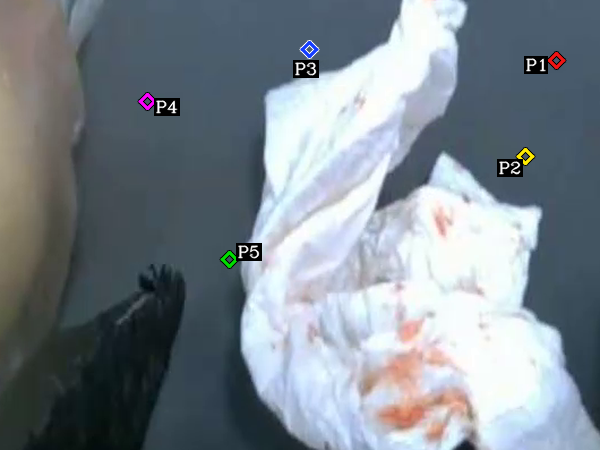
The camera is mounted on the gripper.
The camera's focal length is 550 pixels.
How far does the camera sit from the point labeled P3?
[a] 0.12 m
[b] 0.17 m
b

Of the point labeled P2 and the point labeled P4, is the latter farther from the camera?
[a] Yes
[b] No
a

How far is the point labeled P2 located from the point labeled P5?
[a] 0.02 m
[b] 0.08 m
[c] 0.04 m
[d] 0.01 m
b

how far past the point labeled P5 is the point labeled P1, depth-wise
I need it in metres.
0.02 m.

